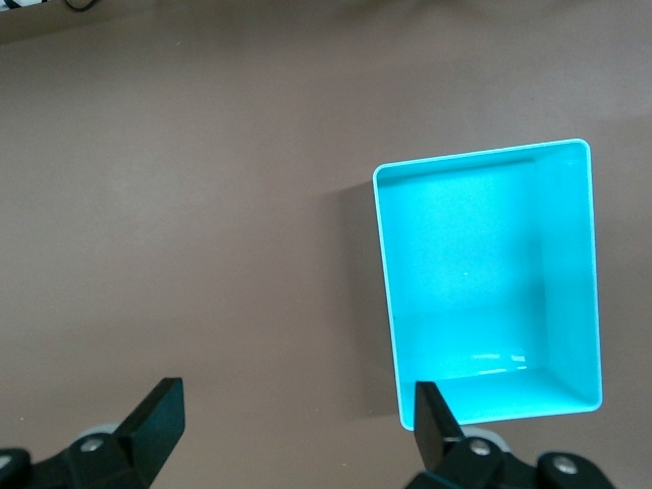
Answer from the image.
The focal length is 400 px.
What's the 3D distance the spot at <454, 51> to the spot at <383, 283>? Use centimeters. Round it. About 33 centimeters apart.
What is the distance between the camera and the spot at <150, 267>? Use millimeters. Looks like 569 millimeters.
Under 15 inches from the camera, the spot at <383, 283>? No
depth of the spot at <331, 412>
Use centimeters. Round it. I'd estimate 59 centimeters.
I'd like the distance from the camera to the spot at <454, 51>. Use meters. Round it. It's about 0.52 meters away.
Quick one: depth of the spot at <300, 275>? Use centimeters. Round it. The depth is 56 centimeters.
